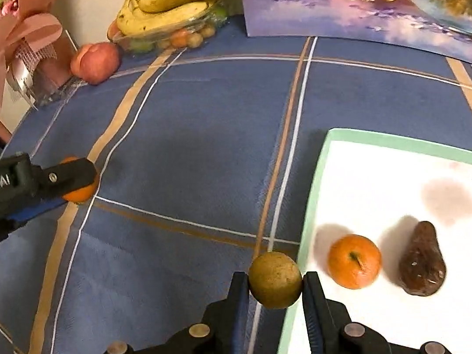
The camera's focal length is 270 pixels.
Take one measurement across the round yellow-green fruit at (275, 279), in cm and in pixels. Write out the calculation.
Physical size ≈ 2.7 cm
Opposite edges: (275, 250), (275, 309)
Size in the image = 309 − 250 = 59 px
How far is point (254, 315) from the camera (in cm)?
17.7
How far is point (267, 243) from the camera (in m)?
0.199
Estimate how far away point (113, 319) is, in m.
0.186
